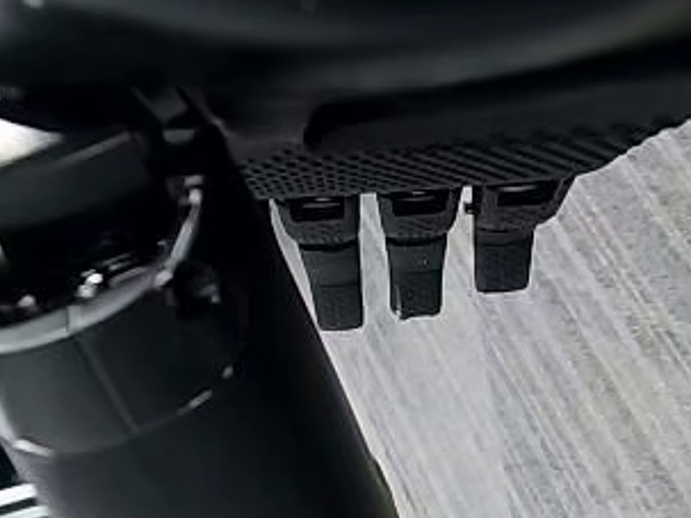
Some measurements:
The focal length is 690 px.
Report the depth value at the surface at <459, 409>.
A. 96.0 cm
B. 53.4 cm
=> A
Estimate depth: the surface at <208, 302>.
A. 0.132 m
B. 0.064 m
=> B
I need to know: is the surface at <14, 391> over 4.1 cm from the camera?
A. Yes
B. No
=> A
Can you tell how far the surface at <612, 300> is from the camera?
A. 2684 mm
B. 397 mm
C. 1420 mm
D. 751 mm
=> D
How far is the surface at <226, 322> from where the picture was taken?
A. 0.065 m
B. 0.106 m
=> A
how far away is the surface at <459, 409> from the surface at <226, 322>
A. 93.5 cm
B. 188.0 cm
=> A
